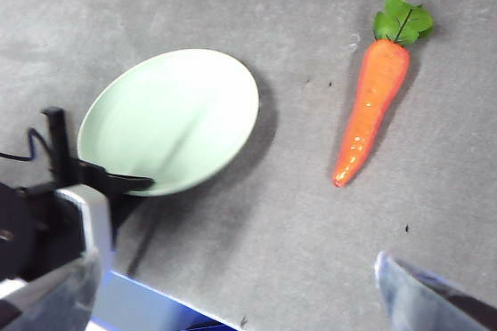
- Should an alarm that triggers when the orange toy carrot is left of the gripper in the camera view stay silent?
A. yes B. no
- A. yes
- Is the left half of the image free of the orange toy carrot?
A. yes B. no
- A. yes
